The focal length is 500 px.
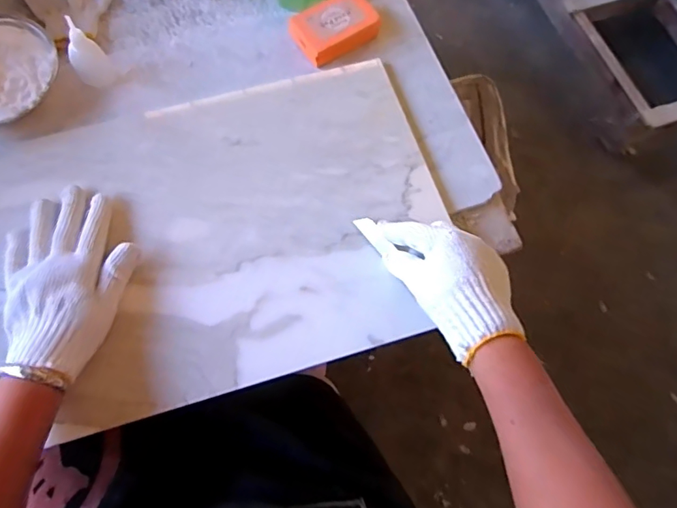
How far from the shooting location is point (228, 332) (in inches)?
18.53

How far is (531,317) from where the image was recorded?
4.766 ft

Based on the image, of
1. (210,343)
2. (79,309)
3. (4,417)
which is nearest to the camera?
(4,417)

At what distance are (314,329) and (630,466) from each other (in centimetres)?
124.5

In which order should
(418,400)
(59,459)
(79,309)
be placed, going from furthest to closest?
1. (418,400)
2. (59,459)
3. (79,309)

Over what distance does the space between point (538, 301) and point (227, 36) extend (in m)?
1.183

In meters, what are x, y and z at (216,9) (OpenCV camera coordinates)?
(-0.158, -0.316, 0.599)

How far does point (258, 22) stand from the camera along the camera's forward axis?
0.590 metres

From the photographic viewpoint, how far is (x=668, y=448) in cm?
136.9

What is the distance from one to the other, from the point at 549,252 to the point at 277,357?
118.6cm

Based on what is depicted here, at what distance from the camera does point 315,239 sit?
50.4 cm

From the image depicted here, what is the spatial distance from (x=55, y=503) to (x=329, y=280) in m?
0.364

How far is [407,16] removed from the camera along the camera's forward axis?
59.7cm

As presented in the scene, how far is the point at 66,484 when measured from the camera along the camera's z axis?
53.2 centimetres

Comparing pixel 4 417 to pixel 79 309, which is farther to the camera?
pixel 79 309

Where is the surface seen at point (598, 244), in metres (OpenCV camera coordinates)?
(0.714, -0.035, 1.467)

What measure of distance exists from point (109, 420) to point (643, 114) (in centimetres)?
148.8

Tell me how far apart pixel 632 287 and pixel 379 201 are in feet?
3.971

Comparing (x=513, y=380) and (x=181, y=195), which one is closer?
(x=513, y=380)

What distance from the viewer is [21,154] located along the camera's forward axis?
0.503 metres

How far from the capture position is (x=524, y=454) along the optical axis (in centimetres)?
38.5

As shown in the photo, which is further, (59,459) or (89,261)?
(59,459)

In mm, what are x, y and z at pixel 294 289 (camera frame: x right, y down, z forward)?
(-45, 33, 487)
